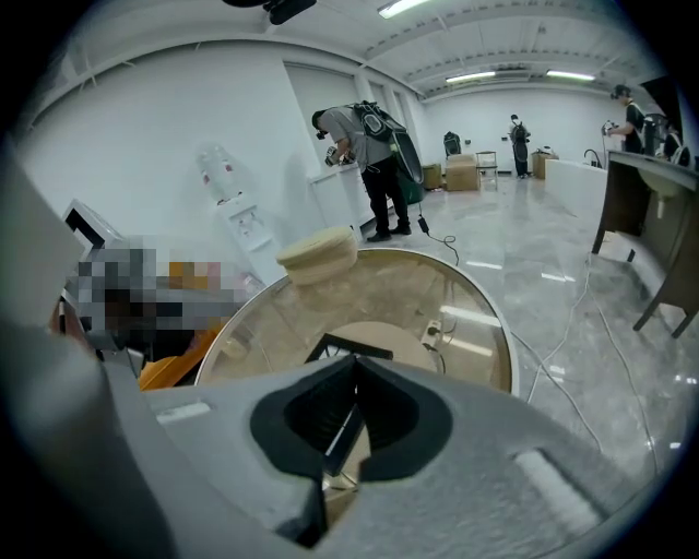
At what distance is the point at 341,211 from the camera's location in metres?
1.736

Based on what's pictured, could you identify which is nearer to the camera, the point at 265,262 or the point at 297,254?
the point at 297,254

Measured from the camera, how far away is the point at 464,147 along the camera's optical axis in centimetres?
343.9

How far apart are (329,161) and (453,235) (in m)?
1.343

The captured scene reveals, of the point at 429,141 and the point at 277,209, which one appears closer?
the point at 277,209

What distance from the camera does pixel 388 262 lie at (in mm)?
448

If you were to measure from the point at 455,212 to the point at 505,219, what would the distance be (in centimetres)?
60.3

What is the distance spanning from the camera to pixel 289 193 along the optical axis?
1604mm

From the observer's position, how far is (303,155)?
160.4 centimetres

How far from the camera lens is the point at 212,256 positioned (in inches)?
44.93

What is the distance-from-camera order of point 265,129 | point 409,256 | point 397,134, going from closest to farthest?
1. point 409,256
2. point 397,134
3. point 265,129

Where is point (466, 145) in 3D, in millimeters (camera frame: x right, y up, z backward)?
(3122, 3524, -3363)

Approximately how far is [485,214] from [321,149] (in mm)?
2113

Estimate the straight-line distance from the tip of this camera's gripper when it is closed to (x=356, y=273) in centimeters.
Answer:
35.0

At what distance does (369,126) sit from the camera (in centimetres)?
100.4

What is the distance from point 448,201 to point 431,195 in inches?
23.34

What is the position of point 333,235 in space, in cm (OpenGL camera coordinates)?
(-5.0, 9.4, -40.2)

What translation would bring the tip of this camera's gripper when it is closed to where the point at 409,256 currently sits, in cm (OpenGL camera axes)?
(15.1, 9.8, -31.2)

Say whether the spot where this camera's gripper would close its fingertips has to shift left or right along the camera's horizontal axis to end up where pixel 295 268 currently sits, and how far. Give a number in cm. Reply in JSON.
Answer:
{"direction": "left", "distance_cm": 13.7}

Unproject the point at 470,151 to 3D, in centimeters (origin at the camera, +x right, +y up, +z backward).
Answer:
(322.5, 338.6, -340.4)

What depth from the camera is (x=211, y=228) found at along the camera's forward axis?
3.627ft

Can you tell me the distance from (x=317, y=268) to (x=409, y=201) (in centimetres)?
279.9

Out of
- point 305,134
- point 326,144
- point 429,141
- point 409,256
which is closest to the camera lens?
point 409,256

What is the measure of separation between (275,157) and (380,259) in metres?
1.715

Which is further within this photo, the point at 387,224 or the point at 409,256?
the point at 387,224

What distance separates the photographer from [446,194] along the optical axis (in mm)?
2606
